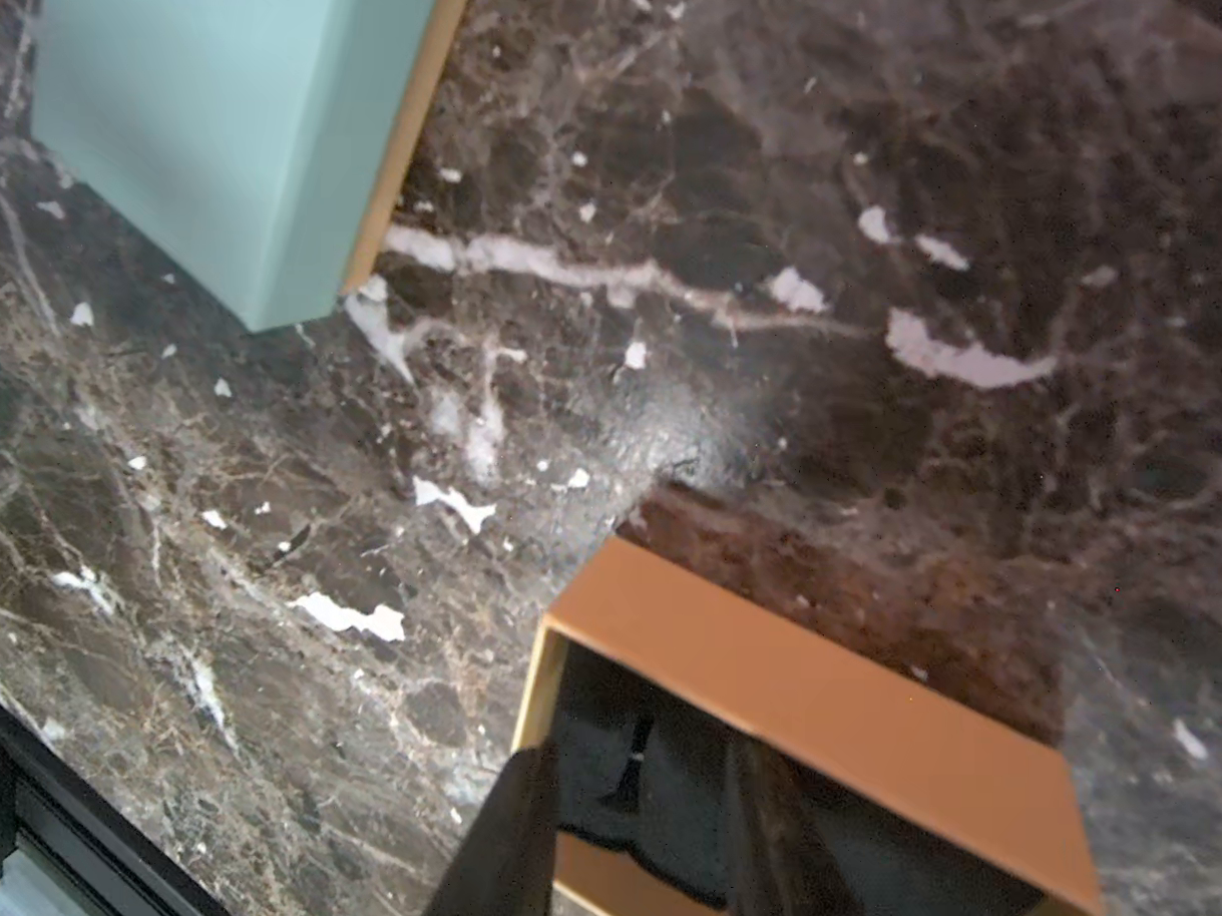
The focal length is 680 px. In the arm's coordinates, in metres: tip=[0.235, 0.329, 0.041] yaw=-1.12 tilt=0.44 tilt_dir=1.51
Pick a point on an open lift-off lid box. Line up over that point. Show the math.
Open lift-off lid box: pixel (804, 645)
Spot straight below the gripper: (663, 727)
Offset right in the picture ≈ 0.019 m
Offset up in the picture ≈ 0.012 m
Picture right, in the arm's axes = (cos(yaw), sin(yaw)) = (cos(-1.12), sin(-1.12)) = (0.436, -0.900)
Picture up, in the arm's axes = (-sin(yaw), cos(yaw)) = (0.900, 0.436)
Move = offset right × picture right + offset up × picture up = 0.019 × (0.436, -0.900) + 0.012 × (0.900, 0.436) = (0.019, -0.012) m
New position = tip + move = (0.235, 0.329) + (0.019, -0.012) = (0.254, 0.317) m
Distance to move = √(0.019² + (-0.012)²) = 0.022 m
Lined up before moving (within 0.02 m)? 0.022 ≥ 0.02, so no
